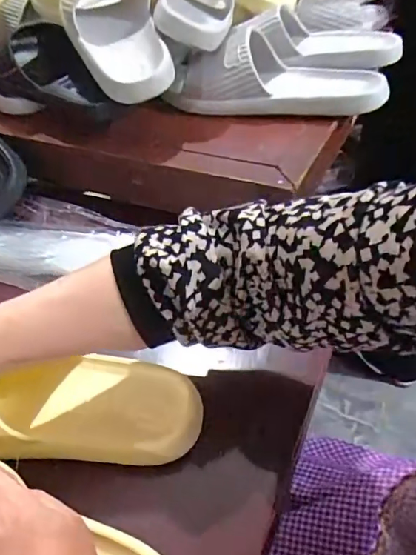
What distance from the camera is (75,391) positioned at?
0.399m

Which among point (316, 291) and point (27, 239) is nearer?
point (316, 291)

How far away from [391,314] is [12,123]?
548mm

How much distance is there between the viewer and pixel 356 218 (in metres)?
0.280

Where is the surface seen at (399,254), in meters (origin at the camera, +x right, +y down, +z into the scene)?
(0.098, -0.012, 0.259)

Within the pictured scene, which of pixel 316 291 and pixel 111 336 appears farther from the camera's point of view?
pixel 111 336

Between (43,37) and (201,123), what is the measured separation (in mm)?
279

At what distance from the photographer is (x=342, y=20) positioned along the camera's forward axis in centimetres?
76.0

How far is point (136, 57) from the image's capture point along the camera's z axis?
0.541 m

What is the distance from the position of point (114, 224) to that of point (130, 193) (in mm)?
71

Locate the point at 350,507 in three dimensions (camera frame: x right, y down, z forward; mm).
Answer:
(161, 262, 553)

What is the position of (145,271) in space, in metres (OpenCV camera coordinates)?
(-0.042, -0.004, 0.315)

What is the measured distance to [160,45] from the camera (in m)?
0.533

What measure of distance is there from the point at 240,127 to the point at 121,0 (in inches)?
9.42

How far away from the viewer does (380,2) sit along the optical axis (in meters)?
0.821

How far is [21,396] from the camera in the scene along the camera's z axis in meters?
0.433

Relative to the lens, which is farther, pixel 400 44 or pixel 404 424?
pixel 404 424

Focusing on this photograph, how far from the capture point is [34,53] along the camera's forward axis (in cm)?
68.1

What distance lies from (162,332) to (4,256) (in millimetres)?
266

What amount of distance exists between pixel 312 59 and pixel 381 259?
0.468m

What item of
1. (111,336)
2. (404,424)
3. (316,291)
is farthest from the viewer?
(404,424)

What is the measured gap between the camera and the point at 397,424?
1.181 m

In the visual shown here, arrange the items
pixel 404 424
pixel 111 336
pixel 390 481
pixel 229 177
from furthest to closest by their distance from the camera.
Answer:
pixel 404 424 → pixel 390 481 → pixel 229 177 → pixel 111 336
